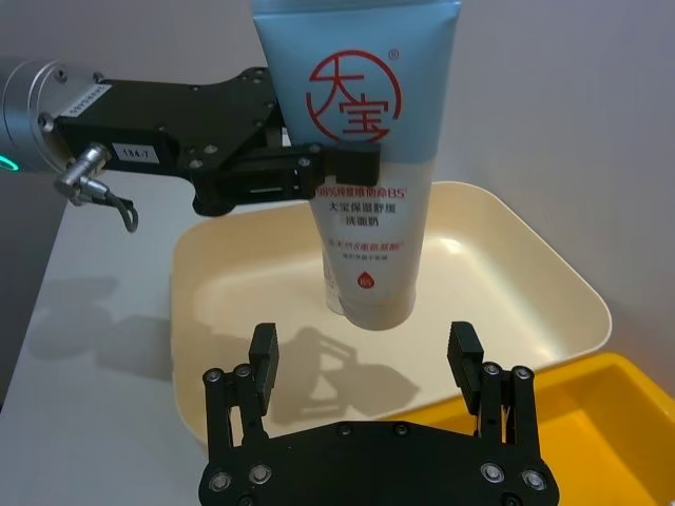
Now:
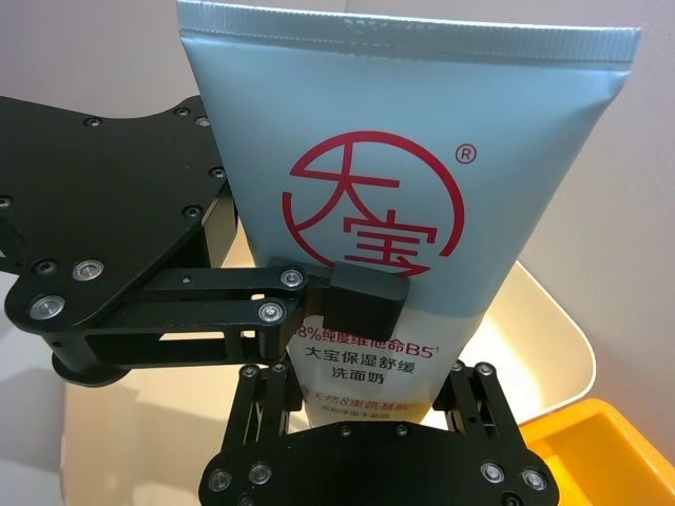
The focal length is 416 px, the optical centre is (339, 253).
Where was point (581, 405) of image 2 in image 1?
[598, 357]
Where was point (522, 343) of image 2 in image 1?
[550, 312]
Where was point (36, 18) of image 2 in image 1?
[124, 60]
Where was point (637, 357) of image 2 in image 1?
[650, 314]
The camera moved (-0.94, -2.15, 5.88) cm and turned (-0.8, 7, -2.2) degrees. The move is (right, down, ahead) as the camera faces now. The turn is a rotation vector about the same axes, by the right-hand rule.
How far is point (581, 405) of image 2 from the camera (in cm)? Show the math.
Match in image 1: (598, 357)
Lens distortion: small
Corrected for the turn = (598, 357) rotated by (0.8, -7, 2.2) degrees = (528, 353)
Parallax in x = 528 − 581 = -53 px
Pixels from centre = 528 − 339 = 189 px
Depth = (focal length × move right − pixels from centre × move ahead) / parallax = (416 × (-0.94) − 189 × 5.88) / (-53) = (-391.04 − 1111.32) / (-53) = -1502.36 / (-53) = 28.3 cm
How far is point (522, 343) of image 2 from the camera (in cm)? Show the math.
Match in image 1: (550, 312)
Lens distortion: small
Corrected for the turn = (550, 312) rotated by (0.8, -7, 2.2) degrees = (487, 310)
Parallax in x = 487 − 522 = -35 px
Pixels from centre = 487 − 339 = 148 px
Depth = (focal length × move right − pixels from centre × move ahead) / parallax = (416 × (-0.94) − 148 × 5.88) / (-35) = (-391.04 − 870.24) / (-35) = -1261.28 / (-35) = 36.0 cm
